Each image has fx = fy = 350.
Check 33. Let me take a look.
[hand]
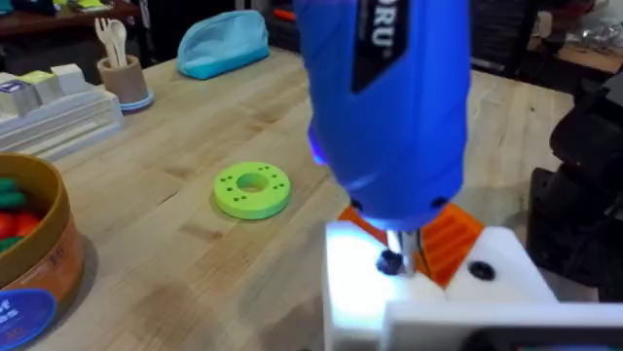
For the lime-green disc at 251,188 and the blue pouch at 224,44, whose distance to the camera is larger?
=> the blue pouch
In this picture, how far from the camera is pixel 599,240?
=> 40.4 cm
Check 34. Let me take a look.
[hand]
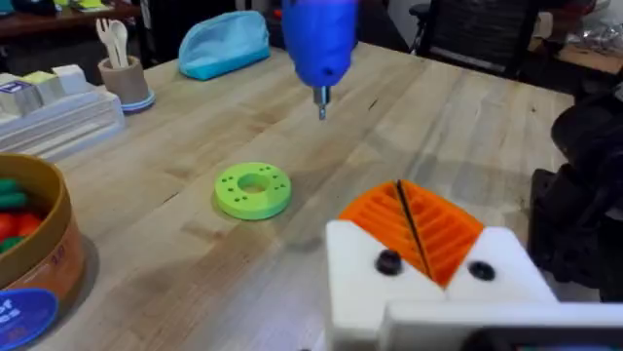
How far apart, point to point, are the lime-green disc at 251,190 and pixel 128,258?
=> 15.0 cm
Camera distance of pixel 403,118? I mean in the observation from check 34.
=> 62.2 cm
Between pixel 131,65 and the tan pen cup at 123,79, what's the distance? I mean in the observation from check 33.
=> 2.5 cm
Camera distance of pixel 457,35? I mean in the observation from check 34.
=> 160.5 cm
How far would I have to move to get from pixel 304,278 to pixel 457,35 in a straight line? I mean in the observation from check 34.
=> 161.5 cm
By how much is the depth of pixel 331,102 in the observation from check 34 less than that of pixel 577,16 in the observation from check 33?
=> 94.6 cm
